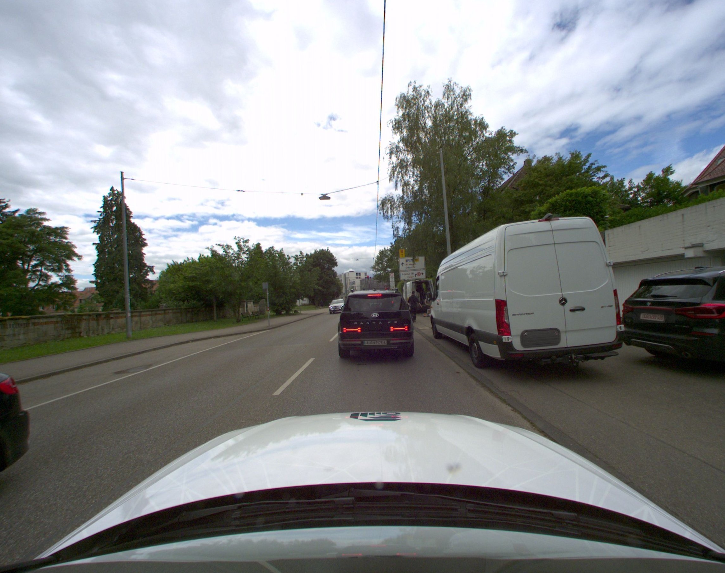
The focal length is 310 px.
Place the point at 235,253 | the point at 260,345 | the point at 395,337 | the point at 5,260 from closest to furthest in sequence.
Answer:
the point at 395,337 → the point at 260,345 → the point at 235,253 → the point at 5,260

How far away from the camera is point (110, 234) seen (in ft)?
151

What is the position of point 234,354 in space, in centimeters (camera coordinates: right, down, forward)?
(-394, 209, 961)

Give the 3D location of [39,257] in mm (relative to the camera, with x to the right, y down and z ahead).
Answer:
(-38736, -3450, 38353)

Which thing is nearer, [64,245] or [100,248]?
[64,245]

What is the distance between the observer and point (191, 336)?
1628cm

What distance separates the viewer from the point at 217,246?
22.6 meters

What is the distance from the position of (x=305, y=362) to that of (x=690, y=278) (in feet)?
23.8

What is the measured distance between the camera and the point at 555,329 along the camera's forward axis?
185 inches

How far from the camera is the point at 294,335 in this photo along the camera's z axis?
1380cm

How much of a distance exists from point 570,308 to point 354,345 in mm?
4278

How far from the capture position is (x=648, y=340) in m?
5.03

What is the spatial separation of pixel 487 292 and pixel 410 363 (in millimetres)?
2598

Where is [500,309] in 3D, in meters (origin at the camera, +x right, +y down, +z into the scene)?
(2.20, 0.36, 4.85)

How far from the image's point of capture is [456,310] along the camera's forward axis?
729 cm

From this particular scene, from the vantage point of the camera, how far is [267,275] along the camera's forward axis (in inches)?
1328

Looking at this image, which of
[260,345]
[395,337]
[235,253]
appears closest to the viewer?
[395,337]

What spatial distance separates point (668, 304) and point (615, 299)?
80cm

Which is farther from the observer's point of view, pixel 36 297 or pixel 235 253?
pixel 36 297

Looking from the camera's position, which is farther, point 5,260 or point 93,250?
point 93,250

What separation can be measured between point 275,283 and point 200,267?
343 inches

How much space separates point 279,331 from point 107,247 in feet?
145

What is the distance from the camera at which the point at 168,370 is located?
7.98 metres
